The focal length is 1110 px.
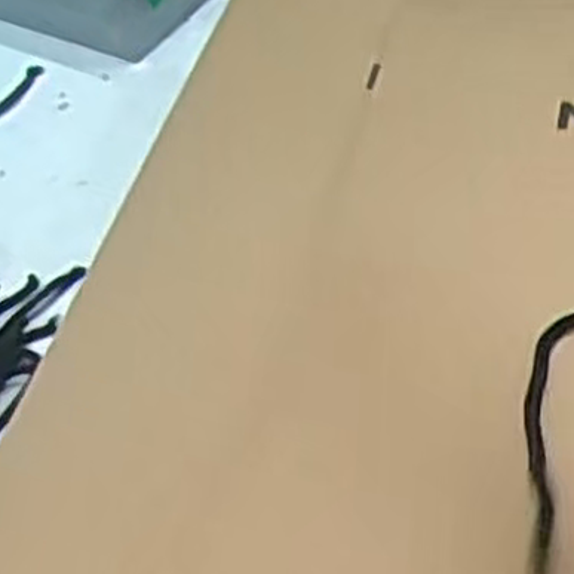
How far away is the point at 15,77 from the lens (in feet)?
2.056

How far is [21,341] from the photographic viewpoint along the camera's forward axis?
480 millimetres

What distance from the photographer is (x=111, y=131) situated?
1.879 ft

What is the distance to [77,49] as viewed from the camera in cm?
63.2

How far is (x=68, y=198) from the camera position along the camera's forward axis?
0.545 metres

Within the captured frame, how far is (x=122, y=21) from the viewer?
24.37 inches

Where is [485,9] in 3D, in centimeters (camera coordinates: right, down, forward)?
(8.6, -12.1, 47.6)

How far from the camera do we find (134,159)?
552 mm

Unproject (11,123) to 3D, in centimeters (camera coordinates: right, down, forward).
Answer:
(-14.3, -8.5, 58.8)

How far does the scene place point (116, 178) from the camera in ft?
1.800

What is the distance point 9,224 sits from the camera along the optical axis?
21.09 inches

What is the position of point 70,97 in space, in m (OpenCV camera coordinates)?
(-0.116, -0.102, 0.603)
